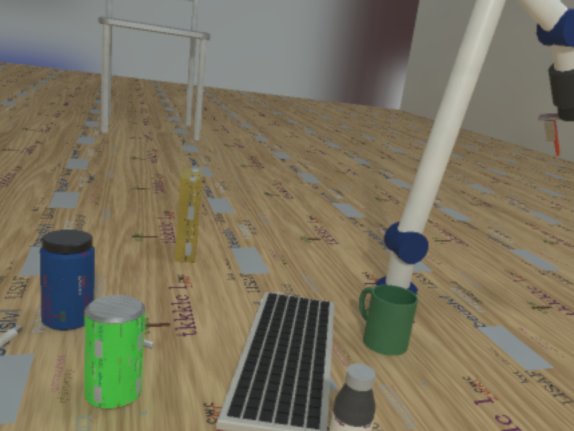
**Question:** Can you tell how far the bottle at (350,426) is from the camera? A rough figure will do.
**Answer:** 21 inches

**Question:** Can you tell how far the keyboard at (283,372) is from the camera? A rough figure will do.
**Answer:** 28 inches

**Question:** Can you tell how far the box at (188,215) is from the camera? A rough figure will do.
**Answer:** 41 inches

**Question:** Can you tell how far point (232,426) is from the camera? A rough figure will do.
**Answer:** 24 inches

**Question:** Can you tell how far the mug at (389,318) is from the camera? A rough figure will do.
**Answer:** 31 inches

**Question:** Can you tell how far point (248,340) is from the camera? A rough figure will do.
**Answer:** 31 inches

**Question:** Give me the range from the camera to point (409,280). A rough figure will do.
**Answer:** 39 inches

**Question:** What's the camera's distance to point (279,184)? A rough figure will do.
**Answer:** 70 inches

